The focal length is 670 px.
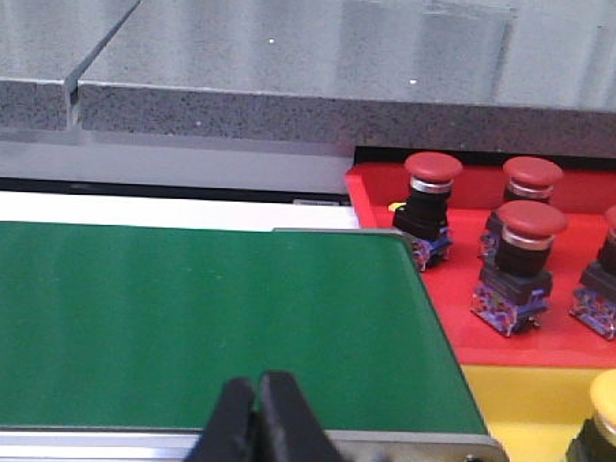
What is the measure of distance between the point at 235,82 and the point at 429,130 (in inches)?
6.11

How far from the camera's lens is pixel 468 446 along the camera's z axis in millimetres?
250

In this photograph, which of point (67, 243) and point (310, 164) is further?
point (310, 164)

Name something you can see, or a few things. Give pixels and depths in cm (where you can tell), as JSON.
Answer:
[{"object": "red tray", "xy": [532, 344]}, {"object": "green belt", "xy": [124, 329], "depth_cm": 29.0}]

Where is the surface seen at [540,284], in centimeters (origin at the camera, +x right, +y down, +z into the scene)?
(13.7, 3.2, 41.1)

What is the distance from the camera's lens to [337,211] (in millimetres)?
558

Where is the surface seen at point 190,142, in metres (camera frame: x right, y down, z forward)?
(-0.094, -0.071, 0.531)

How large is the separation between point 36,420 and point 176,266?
0.116m

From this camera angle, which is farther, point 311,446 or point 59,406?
point 59,406

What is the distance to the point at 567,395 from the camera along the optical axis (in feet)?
1.176

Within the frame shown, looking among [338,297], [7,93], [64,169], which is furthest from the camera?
[64,169]

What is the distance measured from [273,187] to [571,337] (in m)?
0.255

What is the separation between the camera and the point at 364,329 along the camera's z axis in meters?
0.307

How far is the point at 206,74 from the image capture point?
535mm

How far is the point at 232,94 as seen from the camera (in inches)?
19.82

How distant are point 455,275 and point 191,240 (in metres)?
0.205

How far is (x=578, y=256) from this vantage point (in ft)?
1.707

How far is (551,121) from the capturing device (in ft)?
1.748
